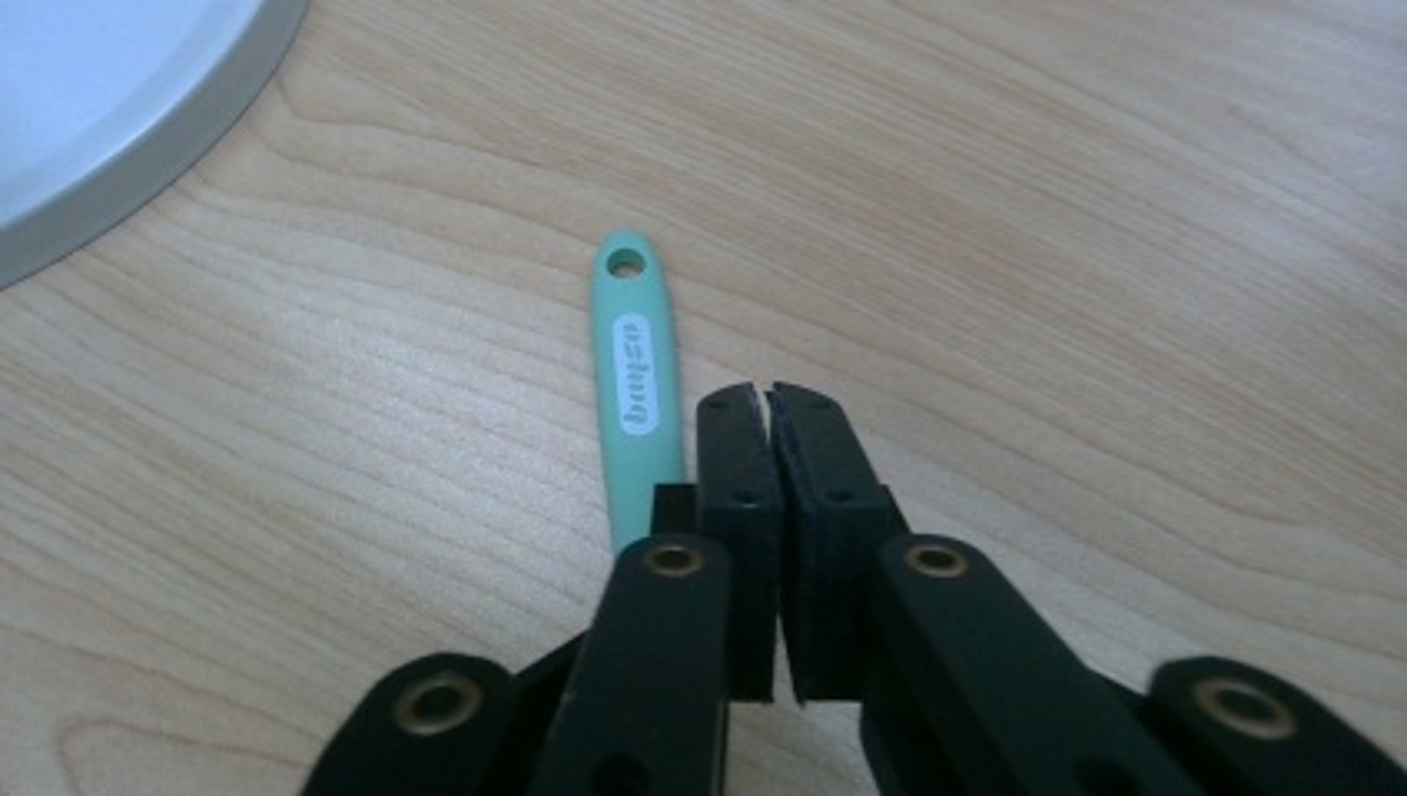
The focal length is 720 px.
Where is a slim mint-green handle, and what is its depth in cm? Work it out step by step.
Position in the image: (632, 323)
Edge pixels: (600, 392), (676, 386)
Apparent size = sqrt((676 - 600)^2 + (392 - 386)^2) = 76 px
Real size: about 1.4 cm
Distance = focal length * real size / apparent size = 720 * 1.4 / 76 = 13.3 cm
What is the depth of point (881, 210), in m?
0.155
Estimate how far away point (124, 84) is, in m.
0.151
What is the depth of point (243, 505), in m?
0.127
